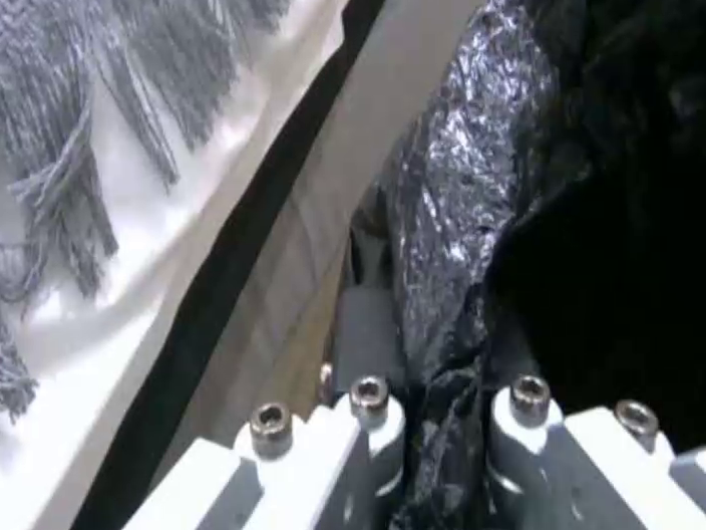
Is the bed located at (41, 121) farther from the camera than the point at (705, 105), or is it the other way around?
The bed located at (41, 121).
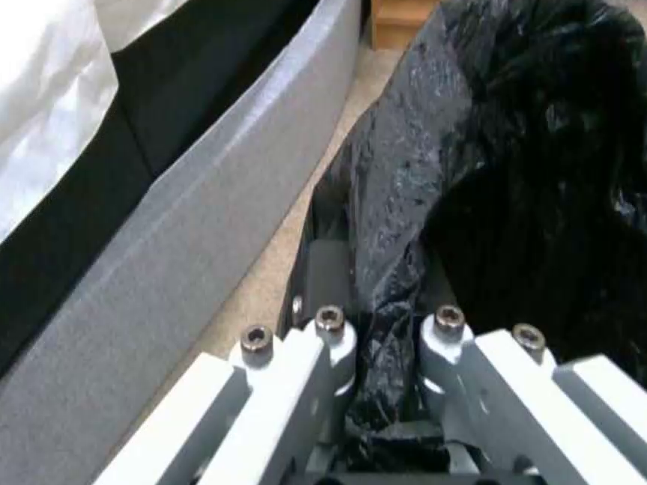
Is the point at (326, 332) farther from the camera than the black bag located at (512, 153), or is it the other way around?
The black bag located at (512, 153).
